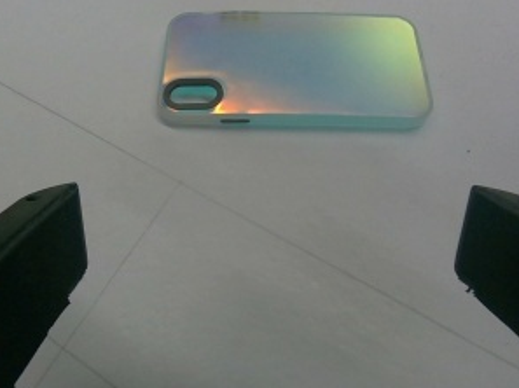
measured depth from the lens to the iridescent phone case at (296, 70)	21.7 cm
